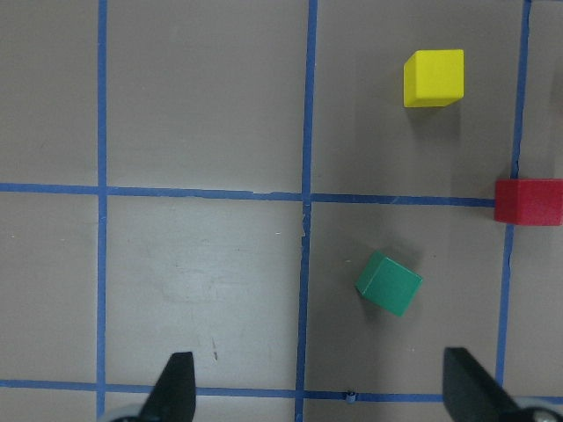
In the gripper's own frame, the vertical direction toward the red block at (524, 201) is up.
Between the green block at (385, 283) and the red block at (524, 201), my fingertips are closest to the green block.
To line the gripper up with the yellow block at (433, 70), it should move 5.5 inches to the right and 6.8 inches up.
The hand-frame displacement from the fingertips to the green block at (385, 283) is 3.7 inches to the right, 1.9 inches down and 10.5 inches forward.
